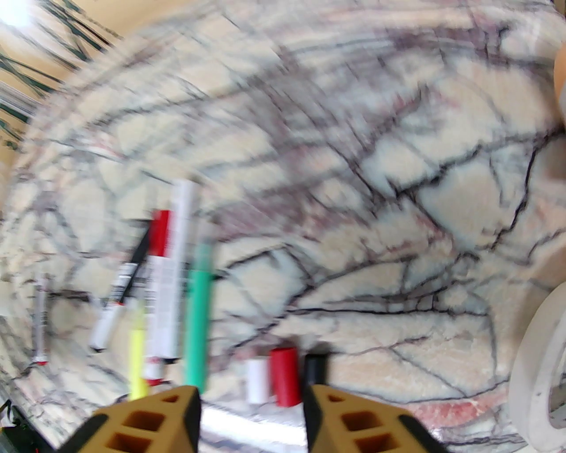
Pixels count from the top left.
<question>gripper axis vs the white cap at pixel x=258, y=365: inside 50 millimetres?
a: No
b: Yes</question>
<answer>a</answer>
<question>Current distance from fingertips to the green pen at pixel x=201, y=272?
a: 125 millimetres
b: 229 millimetres</question>
<answer>a</answer>
<question>How far does the hand need to go straight ahead to be even with the white cap at pixel x=258, y=365?
a: 56 millimetres
b: 38 millimetres</question>
<answer>a</answer>
<question>Q: lateral offset of the red cap at pixel x=284, y=359 from the end effector's fingertips. A rough figure will do.</question>
<answer>15 millimetres to the right</answer>
